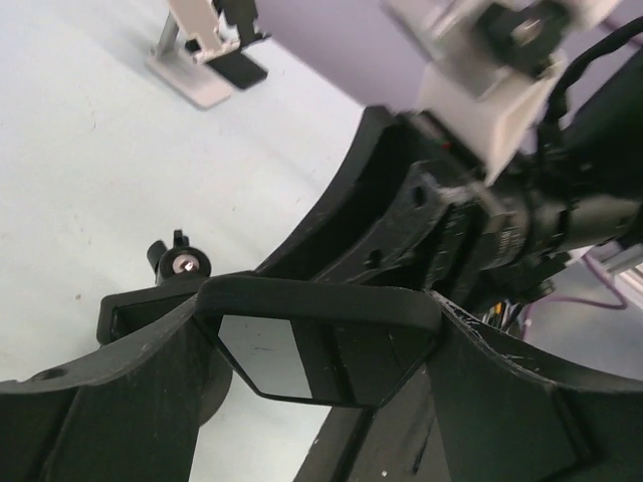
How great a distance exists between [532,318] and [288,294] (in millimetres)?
559

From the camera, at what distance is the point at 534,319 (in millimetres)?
566

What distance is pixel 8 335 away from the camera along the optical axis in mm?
311

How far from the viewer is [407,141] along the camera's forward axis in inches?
6.74

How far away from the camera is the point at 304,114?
0.609 m

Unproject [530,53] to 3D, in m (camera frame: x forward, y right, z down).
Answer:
(0.124, 0.066, -0.061)

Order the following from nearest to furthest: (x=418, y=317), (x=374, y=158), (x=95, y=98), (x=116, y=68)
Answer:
1. (x=418, y=317)
2. (x=374, y=158)
3. (x=95, y=98)
4. (x=116, y=68)

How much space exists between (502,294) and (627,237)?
0.658 feet

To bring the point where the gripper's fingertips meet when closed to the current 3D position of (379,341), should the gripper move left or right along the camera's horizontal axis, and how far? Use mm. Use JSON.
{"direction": "right", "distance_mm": 18}

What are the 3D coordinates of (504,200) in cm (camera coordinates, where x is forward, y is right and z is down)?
(17.4, 8.0, -2.0)

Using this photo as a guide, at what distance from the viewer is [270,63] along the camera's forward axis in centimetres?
64.7

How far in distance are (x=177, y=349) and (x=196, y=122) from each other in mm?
470

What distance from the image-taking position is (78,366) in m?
0.078

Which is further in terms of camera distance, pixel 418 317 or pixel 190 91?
pixel 190 91

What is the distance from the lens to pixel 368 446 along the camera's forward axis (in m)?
0.378

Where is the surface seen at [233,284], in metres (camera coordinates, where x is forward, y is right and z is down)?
(0.112, -0.026, 0.011)

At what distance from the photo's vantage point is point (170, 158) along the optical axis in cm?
46.5

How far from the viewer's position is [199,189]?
459 mm

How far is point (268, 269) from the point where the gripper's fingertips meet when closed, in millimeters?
58

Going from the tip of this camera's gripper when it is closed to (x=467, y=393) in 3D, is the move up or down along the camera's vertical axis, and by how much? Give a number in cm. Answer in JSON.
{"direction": "down", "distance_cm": 1.9}

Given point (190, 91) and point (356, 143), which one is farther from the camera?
point (190, 91)

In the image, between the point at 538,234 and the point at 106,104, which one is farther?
the point at 106,104

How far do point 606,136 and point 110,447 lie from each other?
0.640 ft

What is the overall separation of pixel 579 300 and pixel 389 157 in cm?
60.5

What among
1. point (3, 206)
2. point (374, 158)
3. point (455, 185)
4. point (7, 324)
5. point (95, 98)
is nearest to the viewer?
point (455, 185)

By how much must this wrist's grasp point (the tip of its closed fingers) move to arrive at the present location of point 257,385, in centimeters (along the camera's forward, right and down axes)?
(0.5, -2.5, 3.8)

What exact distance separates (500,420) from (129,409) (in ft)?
0.243
